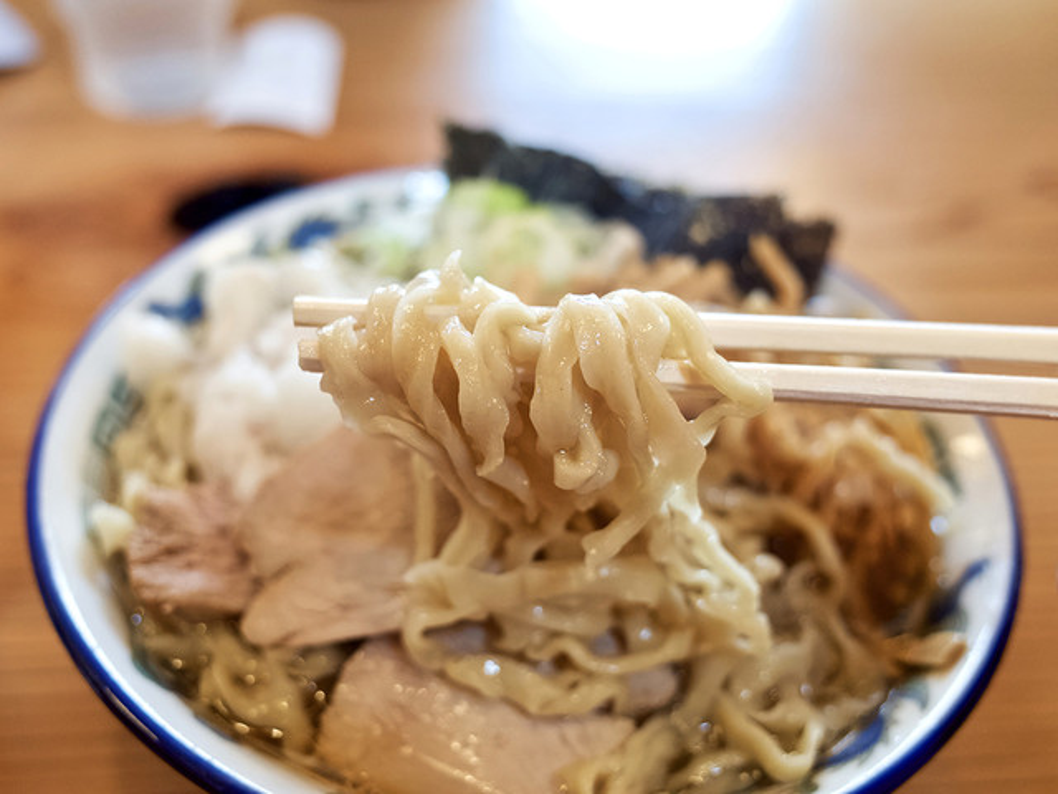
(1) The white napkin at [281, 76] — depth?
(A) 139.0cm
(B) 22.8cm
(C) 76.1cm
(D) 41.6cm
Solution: (D) 41.6cm
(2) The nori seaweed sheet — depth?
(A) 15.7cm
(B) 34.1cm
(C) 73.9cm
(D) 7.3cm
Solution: (B) 34.1cm
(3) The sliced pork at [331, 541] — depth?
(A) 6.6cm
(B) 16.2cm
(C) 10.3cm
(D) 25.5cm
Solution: (D) 25.5cm
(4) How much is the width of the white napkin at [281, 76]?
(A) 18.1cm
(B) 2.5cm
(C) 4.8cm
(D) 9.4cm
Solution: (C) 4.8cm
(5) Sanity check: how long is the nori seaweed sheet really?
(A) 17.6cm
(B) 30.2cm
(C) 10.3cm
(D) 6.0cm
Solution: (C) 10.3cm
